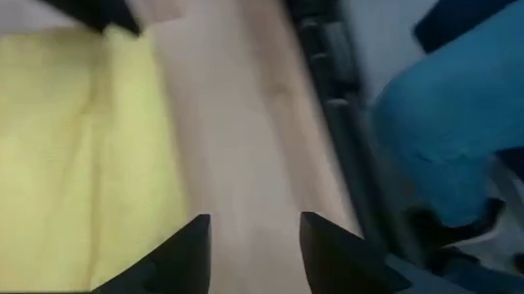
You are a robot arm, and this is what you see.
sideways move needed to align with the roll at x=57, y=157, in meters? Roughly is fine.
0.09 meters to the left
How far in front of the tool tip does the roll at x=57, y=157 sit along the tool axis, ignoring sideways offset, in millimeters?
55 millimeters
